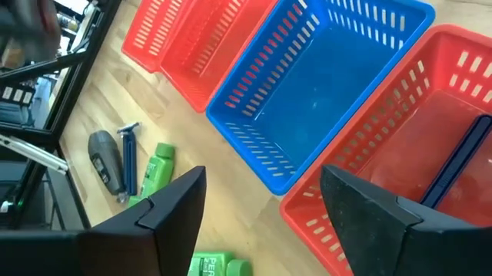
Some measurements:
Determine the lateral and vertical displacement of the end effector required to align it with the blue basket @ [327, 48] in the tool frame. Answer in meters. Shift 0.068 meters right and 0.052 meters up.
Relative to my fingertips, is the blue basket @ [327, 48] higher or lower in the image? In the image, the blue basket @ [327, 48] appears higher than the fingertips.
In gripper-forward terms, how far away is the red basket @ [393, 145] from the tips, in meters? Still 0.081 meters.
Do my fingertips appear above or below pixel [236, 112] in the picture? In the picture, the fingertips are below pixel [236, 112].
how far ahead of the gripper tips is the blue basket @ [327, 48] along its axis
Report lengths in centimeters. 15.6 centimeters forward.
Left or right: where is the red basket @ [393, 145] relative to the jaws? right
